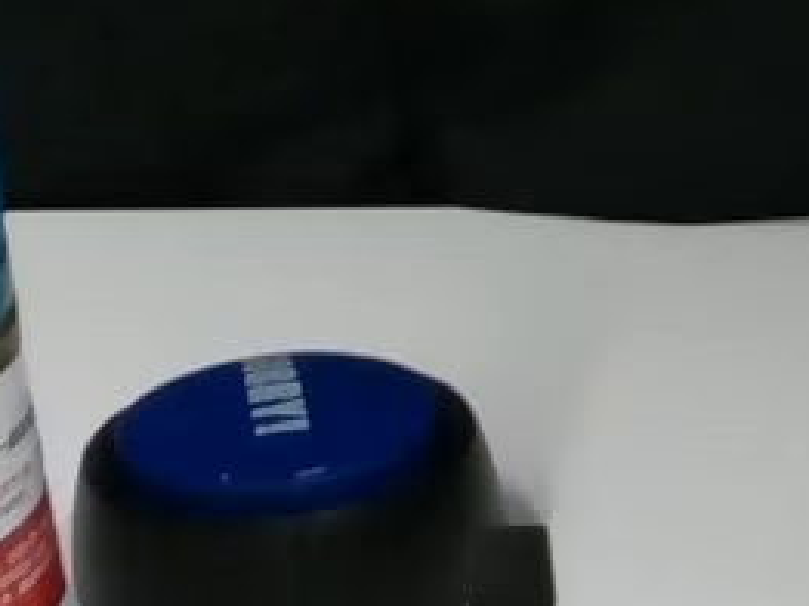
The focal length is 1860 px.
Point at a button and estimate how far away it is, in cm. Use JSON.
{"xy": [273, 502], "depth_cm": 34.2}
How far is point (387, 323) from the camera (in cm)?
52.0
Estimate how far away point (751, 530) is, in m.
0.385
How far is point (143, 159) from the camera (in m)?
0.637
